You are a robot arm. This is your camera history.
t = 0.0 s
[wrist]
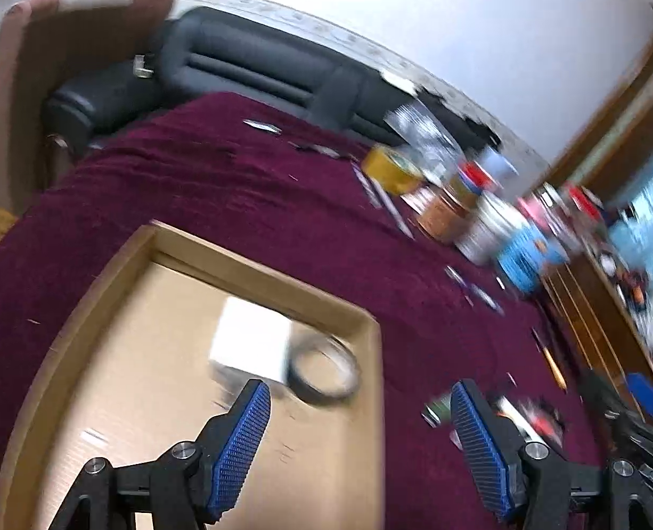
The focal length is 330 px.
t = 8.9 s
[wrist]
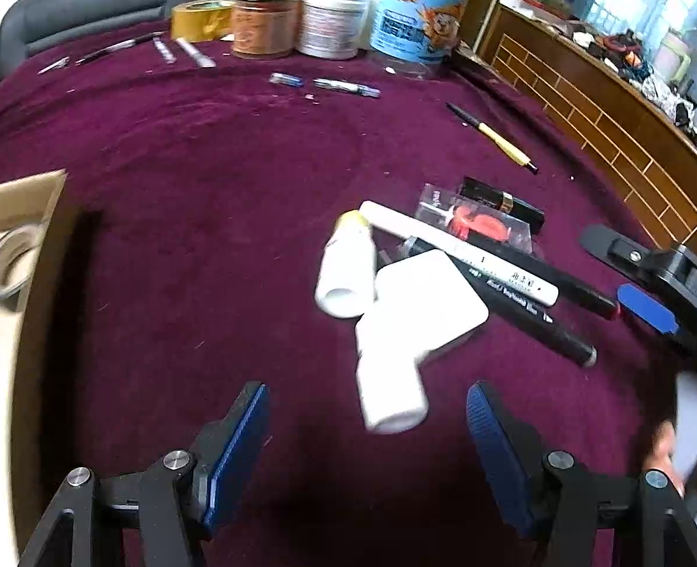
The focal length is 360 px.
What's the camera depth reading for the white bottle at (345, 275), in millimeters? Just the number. 175
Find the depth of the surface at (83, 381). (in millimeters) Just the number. 139
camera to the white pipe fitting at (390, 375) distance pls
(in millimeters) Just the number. 152
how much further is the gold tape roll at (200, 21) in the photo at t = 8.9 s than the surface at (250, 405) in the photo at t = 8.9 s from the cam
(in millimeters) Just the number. 276
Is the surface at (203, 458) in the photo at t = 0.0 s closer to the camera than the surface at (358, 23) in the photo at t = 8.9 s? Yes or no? yes
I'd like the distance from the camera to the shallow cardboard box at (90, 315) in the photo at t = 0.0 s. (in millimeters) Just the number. 167
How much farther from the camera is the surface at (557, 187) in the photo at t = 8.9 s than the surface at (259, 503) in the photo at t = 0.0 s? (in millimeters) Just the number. 166
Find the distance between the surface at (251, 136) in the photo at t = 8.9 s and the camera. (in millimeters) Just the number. 269
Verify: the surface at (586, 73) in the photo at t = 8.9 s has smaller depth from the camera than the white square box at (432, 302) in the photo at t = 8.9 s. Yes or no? no
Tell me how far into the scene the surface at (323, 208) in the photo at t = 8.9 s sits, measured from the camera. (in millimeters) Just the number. 234
